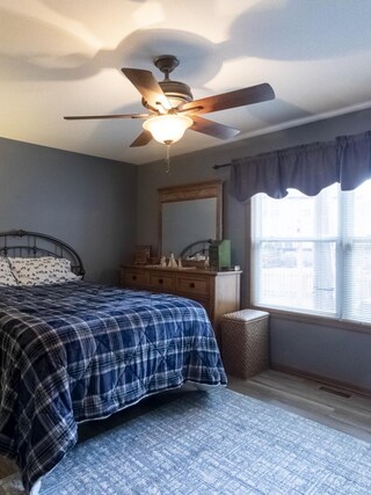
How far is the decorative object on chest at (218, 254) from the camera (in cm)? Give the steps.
Opposite edges: (220, 240), (220, 270)
True size ≈ 32.5 cm
Size in the image = 270 - 240 = 30 px
Focal length ≈ 350 px
Depth = focal length × true size / size in the image = 350 × 32.5 / 30 = 379.2 cm
